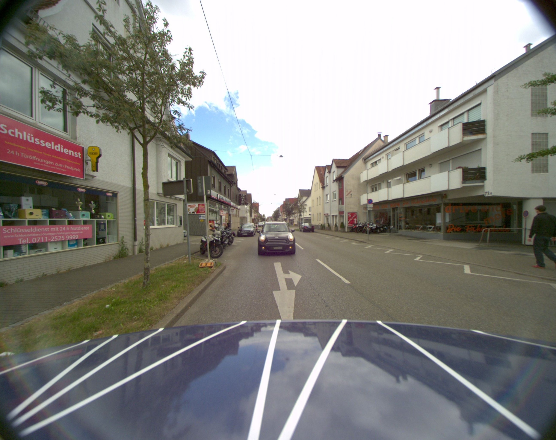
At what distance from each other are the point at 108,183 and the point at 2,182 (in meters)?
3.04

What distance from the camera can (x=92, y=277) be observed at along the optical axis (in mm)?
5700

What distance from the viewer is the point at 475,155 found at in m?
11.9

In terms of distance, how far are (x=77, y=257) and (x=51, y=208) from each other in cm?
444

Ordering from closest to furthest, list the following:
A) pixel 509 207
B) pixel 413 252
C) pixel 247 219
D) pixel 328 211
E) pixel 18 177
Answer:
pixel 18 177, pixel 413 252, pixel 509 207, pixel 328 211, pixel 247 219

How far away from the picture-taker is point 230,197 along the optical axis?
3129cm

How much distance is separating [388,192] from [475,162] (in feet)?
22.5

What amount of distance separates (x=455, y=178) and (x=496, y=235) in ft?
21.4

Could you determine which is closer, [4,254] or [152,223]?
[4,254]

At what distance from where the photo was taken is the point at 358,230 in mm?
22434

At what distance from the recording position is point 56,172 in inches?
209

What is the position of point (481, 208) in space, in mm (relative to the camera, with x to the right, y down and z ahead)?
(14581, -1010, 14066)

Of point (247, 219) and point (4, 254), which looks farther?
point (247, 219)

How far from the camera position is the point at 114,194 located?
7.68 m

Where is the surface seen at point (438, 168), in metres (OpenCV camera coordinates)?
(11.81, -3.98, 14.43)

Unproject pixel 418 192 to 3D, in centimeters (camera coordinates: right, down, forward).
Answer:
(1059, -225, 1484)

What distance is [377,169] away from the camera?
2038 cm

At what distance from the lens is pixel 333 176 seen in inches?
1173

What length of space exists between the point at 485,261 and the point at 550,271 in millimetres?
1596

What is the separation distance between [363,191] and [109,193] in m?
24.8

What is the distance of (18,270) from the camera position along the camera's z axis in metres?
4.71

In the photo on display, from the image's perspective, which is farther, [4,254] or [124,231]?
[124,231]

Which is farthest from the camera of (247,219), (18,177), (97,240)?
(247,219)
